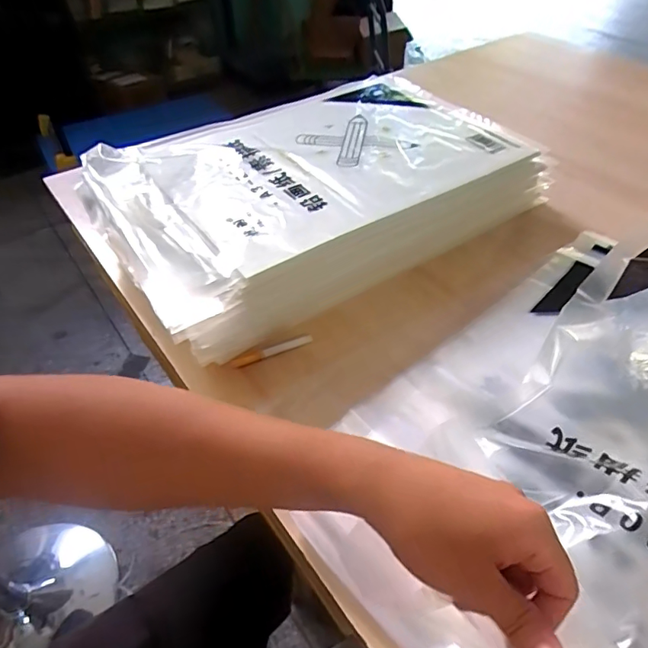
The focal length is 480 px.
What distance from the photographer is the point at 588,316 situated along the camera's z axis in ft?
1.370

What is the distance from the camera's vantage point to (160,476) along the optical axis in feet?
0.917

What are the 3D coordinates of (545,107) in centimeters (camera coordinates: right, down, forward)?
(58.8, -57.6, 128.6)

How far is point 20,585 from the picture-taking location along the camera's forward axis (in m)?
0.987

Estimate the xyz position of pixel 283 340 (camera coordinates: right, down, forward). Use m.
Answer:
(-0.041, 0.017, 0.496)

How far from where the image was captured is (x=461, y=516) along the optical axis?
0.805 feet

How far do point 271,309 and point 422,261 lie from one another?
0.200 meters

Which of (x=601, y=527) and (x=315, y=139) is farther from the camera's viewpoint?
(x=315, y=139)

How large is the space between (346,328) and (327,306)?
3.1cm

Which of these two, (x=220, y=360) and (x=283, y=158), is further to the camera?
(x=283, y=158)

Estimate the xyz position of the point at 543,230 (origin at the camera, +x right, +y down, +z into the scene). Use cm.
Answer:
(31.0, -13.2, 68.4)

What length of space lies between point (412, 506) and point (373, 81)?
73.4 cm

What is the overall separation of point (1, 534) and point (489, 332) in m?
1.230

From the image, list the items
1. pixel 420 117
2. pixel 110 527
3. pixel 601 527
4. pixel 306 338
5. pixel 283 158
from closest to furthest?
pixel 601 527
pixel 306 338
pixel 283 158
pixel 420 117
pixel 110 527

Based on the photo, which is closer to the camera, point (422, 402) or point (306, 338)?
point (422, 402)

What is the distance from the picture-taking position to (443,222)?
0.550 meters

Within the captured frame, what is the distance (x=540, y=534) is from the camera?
24.9cm

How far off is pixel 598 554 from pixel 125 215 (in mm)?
497

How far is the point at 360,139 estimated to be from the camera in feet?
2.024

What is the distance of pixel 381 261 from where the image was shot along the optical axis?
529 millimetres

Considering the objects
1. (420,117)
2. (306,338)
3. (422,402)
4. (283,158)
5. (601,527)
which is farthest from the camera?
(420,117)

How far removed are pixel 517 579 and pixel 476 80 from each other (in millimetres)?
1251

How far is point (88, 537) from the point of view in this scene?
1.324m
